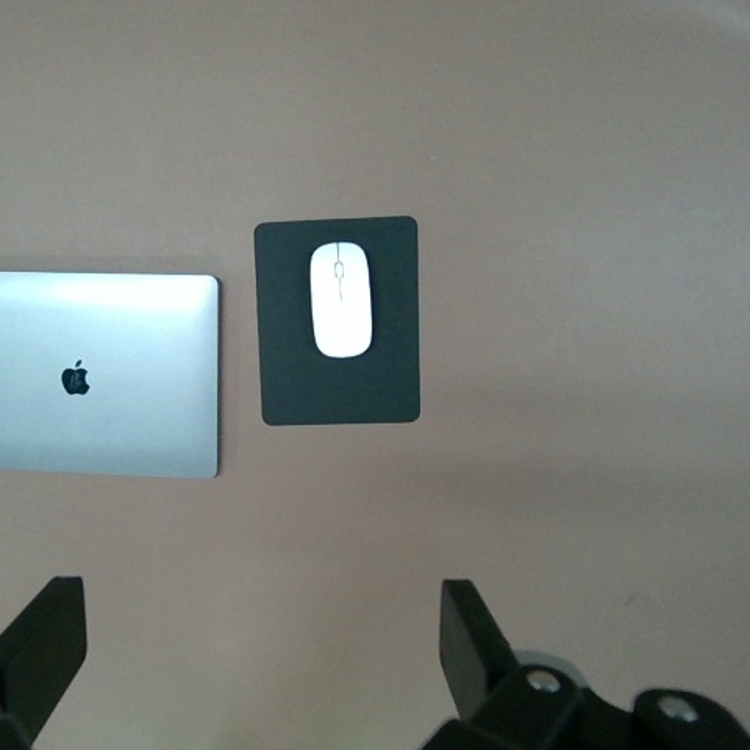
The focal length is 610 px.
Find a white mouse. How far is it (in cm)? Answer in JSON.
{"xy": [338, 266], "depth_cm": 59.4}
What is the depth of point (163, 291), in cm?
61.6
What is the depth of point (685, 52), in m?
0.571
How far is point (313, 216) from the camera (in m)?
0.608
